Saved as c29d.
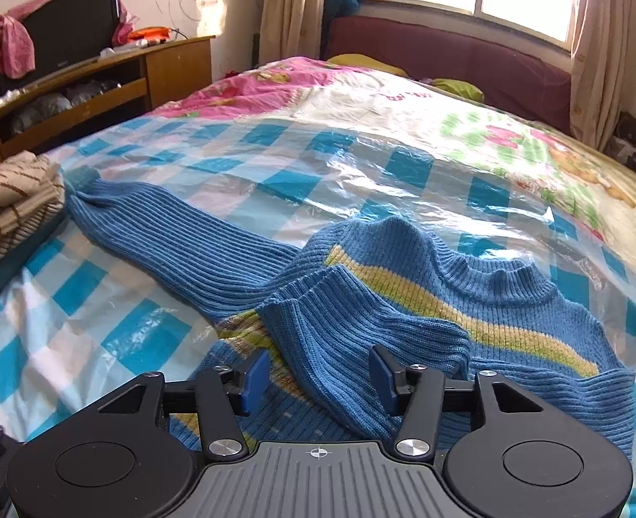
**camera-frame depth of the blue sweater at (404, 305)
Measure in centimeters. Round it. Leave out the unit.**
23

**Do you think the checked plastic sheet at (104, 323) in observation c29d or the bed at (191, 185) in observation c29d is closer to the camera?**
checked plastic sheet

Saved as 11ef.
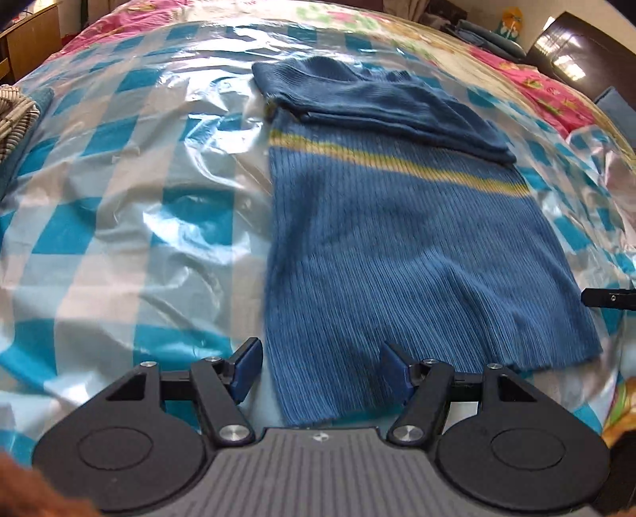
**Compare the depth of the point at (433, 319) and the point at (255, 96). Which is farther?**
point at (255, 96)

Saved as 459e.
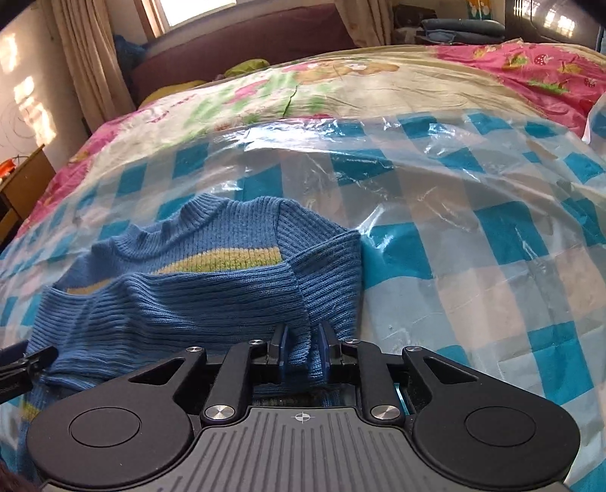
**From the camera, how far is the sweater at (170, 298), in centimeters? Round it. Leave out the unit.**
17

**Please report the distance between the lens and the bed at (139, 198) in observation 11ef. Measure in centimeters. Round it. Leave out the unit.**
18

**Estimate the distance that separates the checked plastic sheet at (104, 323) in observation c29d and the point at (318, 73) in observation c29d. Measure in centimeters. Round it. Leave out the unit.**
85

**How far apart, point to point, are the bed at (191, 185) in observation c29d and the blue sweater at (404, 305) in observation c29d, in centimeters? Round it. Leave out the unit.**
26

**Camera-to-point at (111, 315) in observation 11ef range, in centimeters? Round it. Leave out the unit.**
13

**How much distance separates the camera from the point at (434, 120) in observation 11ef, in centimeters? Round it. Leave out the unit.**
30

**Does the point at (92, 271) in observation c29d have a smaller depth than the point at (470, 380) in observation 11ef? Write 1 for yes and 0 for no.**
0

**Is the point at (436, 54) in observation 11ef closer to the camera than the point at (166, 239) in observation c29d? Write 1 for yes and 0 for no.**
0

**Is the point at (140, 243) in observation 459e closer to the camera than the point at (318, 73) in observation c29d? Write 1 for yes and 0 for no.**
1

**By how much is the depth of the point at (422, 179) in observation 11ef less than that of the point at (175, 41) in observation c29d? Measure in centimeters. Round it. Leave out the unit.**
74

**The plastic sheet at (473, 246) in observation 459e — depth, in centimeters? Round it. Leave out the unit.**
19

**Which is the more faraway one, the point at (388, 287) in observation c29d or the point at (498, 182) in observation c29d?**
point at (498, 182) in observation c29d

